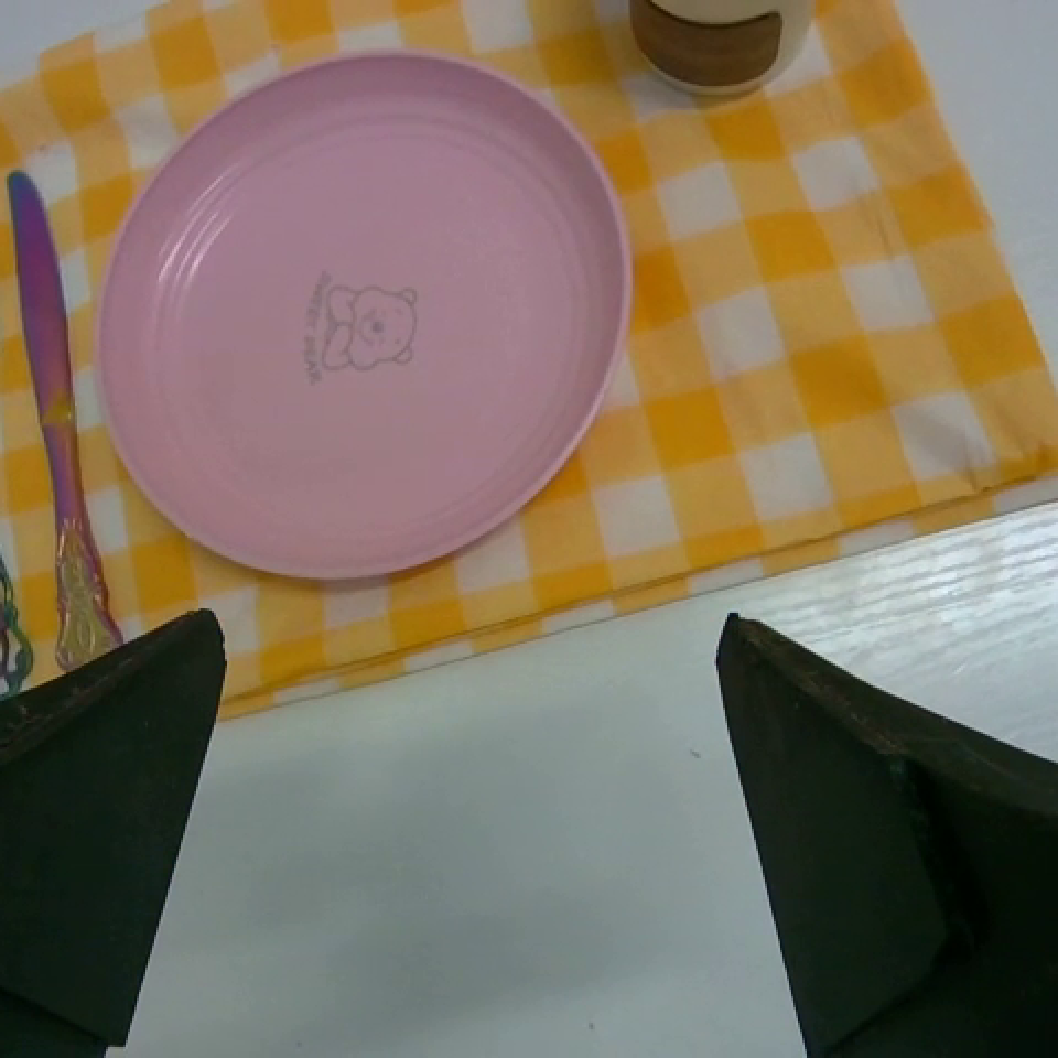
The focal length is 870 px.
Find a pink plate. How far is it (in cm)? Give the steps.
Position in the image: (369, 292)
Endpoints: (164, 513), (559, 118)
Size in the image = sqrt((559 - 164)^2 + (513 - 118)^2) = 559 px
Actual size ≈ 19.9 cm
Distance from the camera = focal length * actual size / size in the image = 870 * 19.9 / 559 = 31.0 cm
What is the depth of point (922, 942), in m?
0.081
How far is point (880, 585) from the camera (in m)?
0.282
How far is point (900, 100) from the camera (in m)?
0.304
